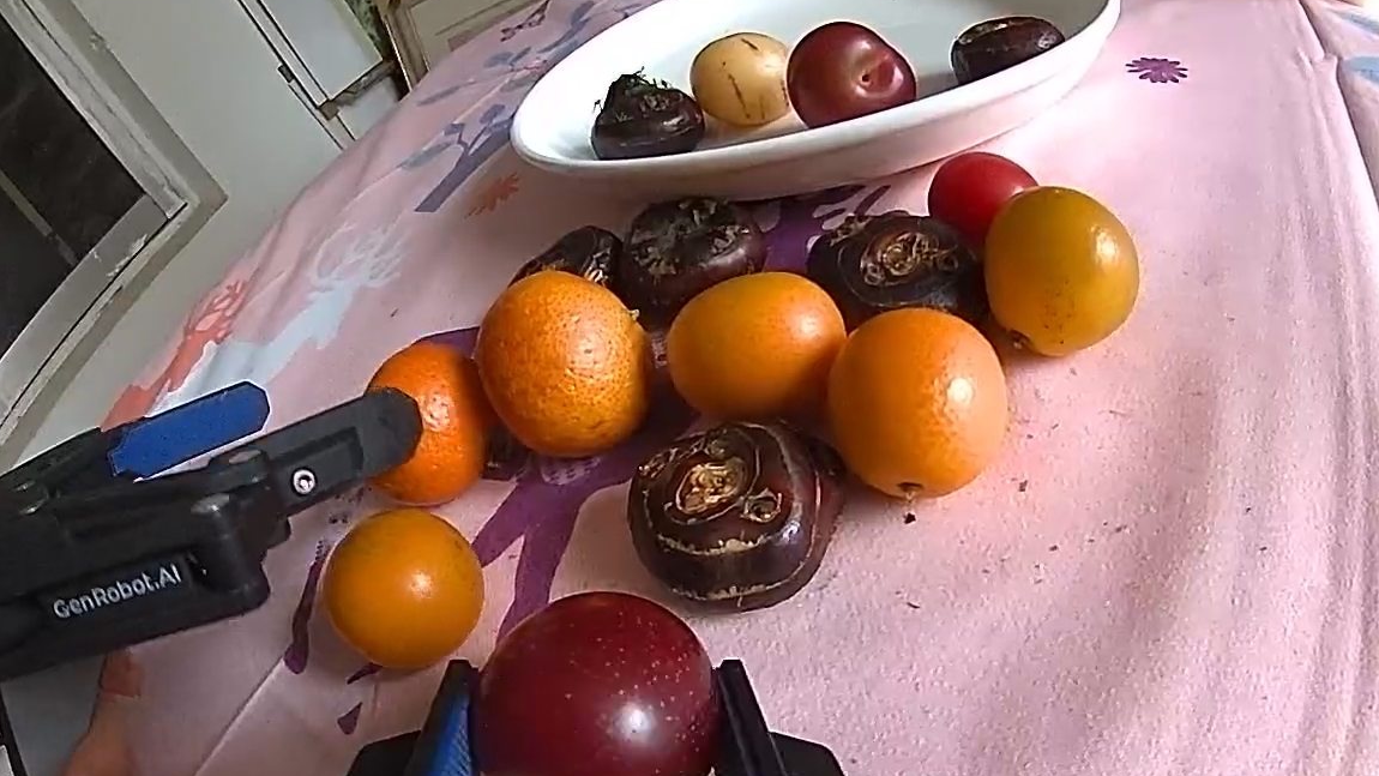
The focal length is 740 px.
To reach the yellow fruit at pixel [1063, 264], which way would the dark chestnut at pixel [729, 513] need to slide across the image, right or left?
right
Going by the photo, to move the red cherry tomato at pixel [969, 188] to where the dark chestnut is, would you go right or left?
left
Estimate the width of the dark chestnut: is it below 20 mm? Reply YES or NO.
NO
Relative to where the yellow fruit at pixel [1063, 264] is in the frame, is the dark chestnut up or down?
down
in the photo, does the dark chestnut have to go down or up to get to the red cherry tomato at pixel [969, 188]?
up
